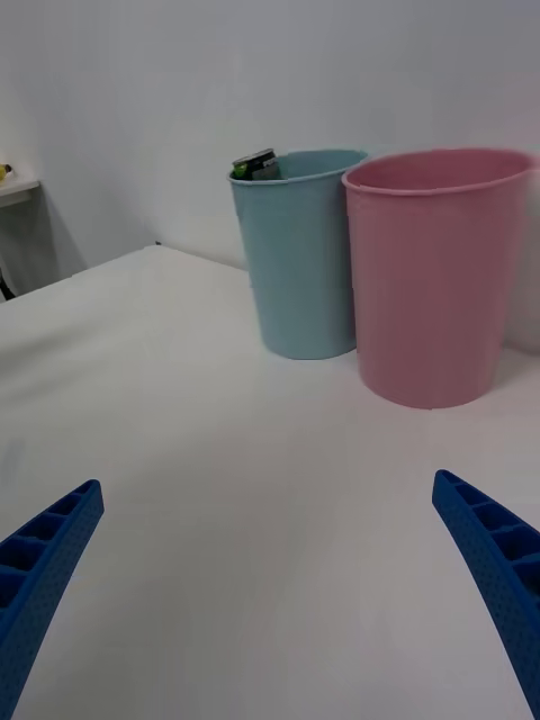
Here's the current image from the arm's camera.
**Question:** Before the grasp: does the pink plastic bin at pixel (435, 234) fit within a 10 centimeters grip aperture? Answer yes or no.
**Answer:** no

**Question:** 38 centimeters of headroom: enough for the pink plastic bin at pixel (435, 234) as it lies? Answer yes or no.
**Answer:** yes

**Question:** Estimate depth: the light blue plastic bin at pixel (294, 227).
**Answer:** approx. 46.7 centimeters

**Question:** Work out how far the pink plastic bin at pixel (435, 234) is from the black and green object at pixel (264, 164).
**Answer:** approx. 24.3 centimeters

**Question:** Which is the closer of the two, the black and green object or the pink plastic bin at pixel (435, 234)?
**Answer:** the pink plastic bin

